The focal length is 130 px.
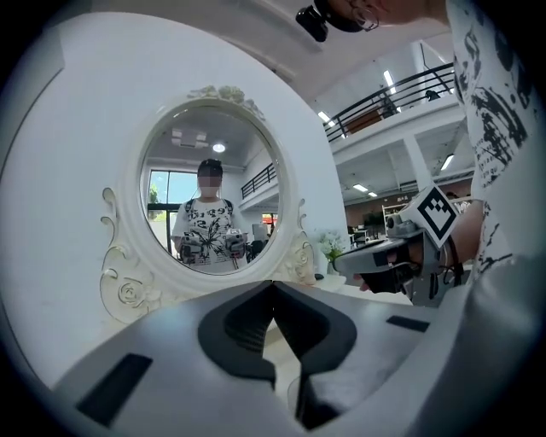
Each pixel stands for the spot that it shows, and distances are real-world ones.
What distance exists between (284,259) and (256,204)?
0.707 feet

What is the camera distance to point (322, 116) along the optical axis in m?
3.683

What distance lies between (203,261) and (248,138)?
1.517 feet

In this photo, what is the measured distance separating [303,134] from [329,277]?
78.5 cm

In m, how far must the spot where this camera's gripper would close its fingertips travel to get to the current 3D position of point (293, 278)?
0.370

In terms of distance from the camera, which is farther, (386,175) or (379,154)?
(386,175)

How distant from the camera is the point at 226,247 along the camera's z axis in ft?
1.161

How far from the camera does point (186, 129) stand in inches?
12.47

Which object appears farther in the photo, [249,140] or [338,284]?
[249,140]

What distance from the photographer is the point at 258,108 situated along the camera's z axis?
0.451 meters

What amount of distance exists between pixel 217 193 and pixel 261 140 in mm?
300

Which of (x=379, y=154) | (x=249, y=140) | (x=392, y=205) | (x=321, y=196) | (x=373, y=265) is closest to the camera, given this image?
(x=373, y=265)

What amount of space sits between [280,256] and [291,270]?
0.080 m

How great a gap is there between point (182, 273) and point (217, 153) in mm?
371

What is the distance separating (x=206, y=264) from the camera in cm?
31.1

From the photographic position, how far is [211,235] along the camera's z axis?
1.102 feet

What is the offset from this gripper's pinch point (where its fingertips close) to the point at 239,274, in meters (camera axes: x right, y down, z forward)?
(-0.100, 0.099, 0.218)

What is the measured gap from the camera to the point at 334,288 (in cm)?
36.4

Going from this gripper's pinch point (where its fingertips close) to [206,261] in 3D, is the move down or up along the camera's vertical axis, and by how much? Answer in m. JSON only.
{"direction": "down", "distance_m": 0.062}

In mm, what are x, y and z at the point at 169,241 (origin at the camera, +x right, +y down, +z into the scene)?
(-256, 59, 265)

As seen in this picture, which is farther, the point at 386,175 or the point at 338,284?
the point at 386,175

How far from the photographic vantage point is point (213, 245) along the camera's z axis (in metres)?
0.334

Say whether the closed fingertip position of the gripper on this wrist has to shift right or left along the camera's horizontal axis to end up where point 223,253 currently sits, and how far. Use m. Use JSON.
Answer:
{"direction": "left", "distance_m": 0.147}

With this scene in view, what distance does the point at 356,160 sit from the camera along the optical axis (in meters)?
2.511

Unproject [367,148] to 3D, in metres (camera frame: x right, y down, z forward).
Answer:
(1.913, -1.429, 2.081)

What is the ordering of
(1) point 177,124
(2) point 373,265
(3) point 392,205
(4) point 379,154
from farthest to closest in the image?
(3) point 392,205 → (4) point 379,154 → (1) point 177,124 → (2) point 373,265

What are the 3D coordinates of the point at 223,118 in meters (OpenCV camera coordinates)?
(-0.183, -0.374, 0.392)
